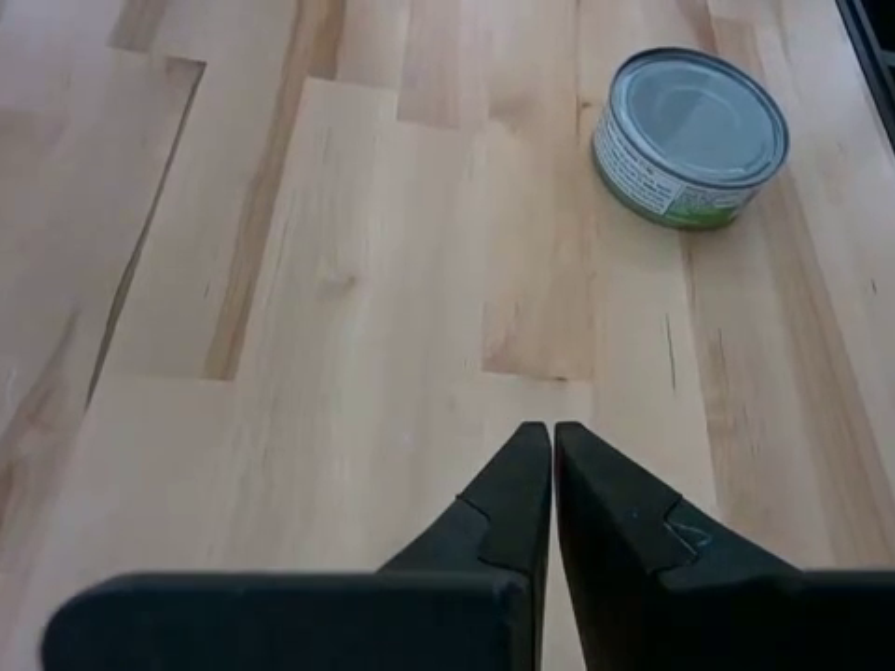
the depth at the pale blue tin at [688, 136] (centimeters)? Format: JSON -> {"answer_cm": 26}
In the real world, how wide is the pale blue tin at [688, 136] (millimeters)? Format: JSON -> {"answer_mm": 79}
